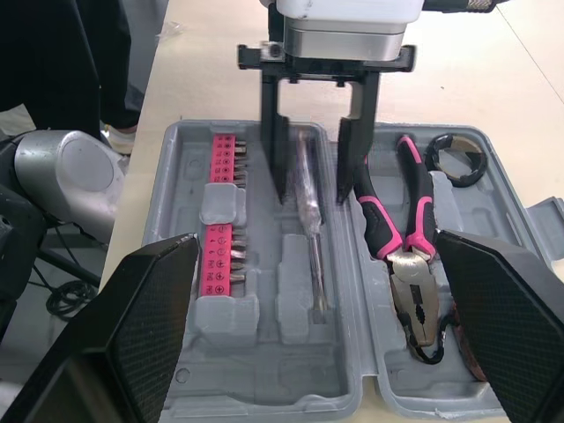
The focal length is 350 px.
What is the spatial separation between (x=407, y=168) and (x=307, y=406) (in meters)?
0.180

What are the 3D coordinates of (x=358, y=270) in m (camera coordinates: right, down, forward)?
(0.045, 0.036, 0.209)

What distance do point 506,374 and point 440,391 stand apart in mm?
133

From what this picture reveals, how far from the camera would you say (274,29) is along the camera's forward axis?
0.166 m

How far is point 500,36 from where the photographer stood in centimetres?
41.5

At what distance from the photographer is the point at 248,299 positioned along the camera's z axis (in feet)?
0.636

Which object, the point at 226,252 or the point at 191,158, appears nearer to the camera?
the point at 226,252

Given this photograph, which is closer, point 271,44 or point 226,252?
point 271,44

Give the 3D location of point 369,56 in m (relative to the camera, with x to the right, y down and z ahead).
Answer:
(0.030, -0.054, 0.121)

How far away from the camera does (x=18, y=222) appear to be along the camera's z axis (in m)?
0.276

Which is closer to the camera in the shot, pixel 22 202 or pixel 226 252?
pixel 226 252

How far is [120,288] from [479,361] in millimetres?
80

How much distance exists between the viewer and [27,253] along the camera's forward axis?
0.281 metres

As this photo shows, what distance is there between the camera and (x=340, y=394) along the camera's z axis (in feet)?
0.585

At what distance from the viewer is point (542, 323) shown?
5.9cm

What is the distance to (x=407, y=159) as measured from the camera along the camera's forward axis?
262 millimetres

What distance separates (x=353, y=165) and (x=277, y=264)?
7.6cm

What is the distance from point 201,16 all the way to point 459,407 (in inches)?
16.42

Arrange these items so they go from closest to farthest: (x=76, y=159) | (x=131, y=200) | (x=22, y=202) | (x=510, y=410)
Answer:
(x=510, y=410)
(x=131, y=200)
(x=22, y=202)
(x=76, y=159)

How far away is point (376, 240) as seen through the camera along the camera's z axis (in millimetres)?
220

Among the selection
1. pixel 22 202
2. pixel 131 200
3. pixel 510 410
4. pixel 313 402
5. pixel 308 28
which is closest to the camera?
pixel 510 410

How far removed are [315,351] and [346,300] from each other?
32 millimetres

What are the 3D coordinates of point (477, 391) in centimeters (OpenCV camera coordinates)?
(10.1, 9.4, 17.8)
